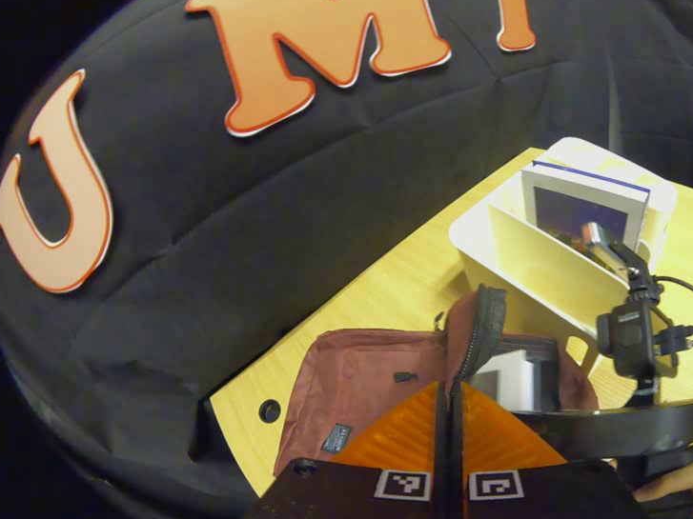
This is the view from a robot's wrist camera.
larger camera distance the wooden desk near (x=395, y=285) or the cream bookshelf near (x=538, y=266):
the wooden desk
